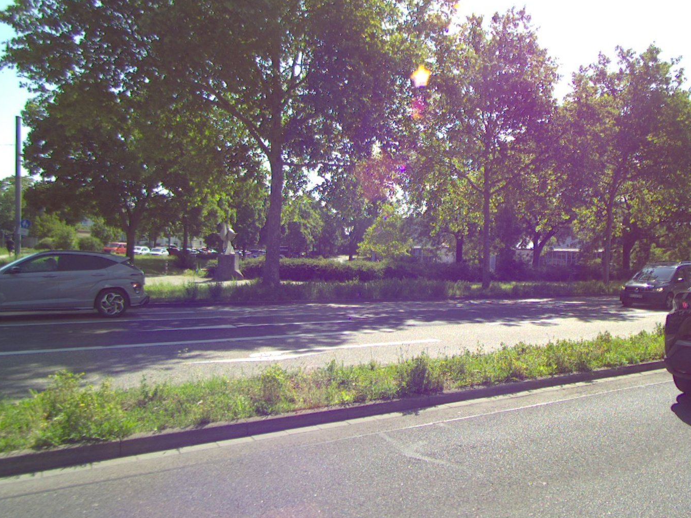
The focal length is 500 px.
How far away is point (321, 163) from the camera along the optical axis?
24661 millimetres

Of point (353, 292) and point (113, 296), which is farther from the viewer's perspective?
point (353, 292)

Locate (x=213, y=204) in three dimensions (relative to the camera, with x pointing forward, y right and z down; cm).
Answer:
(3609, -927, -368)

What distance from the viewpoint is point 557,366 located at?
6652 mm

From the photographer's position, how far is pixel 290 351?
786cm

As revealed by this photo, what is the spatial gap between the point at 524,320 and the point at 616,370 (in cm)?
572

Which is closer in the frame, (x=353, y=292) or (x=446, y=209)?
(x=353, y=292)

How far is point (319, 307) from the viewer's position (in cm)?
1443

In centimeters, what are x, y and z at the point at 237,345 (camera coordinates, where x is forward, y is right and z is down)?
(819, -173, 134)

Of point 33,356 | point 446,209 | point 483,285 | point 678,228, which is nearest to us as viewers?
point 33,356

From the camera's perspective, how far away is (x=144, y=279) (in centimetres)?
1274

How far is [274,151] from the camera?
19055 millimetres

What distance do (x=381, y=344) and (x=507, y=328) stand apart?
4043mm

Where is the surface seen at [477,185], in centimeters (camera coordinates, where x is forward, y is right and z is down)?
(2872, 760, -409)

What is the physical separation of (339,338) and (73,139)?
29.1m

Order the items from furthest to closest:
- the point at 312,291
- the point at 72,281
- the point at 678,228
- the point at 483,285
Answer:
1. the point at 678,228
2. the point at 483,285
3. the point at 312,291
4. the point at 72,281

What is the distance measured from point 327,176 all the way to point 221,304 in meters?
11.0

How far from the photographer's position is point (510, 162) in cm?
2544

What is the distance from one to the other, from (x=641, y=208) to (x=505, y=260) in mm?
10405

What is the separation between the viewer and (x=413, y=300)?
60.1 ft

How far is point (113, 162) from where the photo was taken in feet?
104

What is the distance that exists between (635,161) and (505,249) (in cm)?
1048

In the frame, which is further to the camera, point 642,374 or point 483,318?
point 483,318
